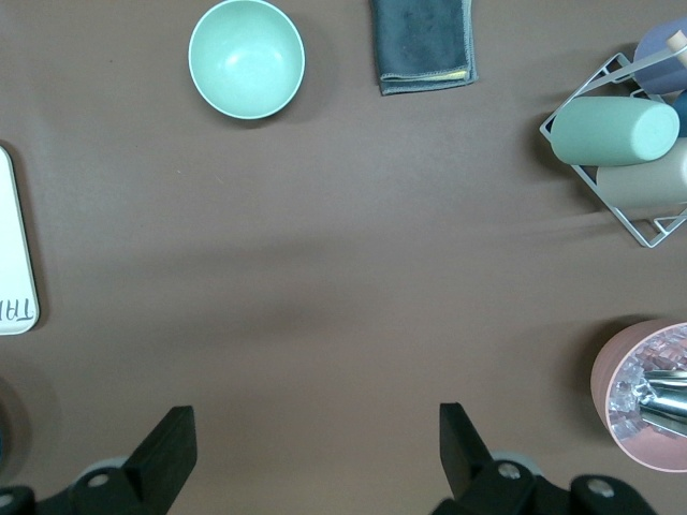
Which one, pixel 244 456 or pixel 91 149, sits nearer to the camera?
pixel 91 149

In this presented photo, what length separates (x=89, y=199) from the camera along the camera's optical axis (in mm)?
556

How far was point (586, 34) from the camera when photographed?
1.717 feet

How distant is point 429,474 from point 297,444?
0.203 m

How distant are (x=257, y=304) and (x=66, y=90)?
0.373m

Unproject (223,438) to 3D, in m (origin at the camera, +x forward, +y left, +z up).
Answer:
(0.610, 0.181, -0.265)

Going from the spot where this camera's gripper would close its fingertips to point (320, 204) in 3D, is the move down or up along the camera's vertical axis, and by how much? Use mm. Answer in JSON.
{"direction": "up", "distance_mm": 133}

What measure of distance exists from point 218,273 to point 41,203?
25.5cm

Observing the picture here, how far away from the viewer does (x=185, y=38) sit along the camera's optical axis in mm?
526

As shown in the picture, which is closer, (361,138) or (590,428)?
(361,138)

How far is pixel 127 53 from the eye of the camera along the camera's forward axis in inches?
20.80

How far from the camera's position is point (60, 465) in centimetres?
61.6

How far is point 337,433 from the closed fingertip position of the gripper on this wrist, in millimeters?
486

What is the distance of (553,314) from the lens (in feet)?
1.901

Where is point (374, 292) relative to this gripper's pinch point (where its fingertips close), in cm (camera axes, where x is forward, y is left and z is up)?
(41.2, -4.9, 1.4)

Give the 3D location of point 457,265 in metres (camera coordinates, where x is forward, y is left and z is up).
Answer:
(0.570, -0.153, -0.009)

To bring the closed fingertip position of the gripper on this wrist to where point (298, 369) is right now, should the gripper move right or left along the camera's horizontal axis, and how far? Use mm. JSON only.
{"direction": "left", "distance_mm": 57}

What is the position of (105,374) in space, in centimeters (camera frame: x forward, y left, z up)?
(59.5, 34.7, -16.7)

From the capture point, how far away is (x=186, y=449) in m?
0.140

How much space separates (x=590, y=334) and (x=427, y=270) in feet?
0.825

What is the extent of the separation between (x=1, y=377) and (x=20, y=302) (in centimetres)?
12.1

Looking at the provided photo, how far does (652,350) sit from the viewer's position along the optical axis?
0.555 m

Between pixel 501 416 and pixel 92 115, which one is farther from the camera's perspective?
pixel 501 416

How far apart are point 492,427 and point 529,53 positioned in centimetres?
51.8

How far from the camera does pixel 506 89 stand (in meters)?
0.534
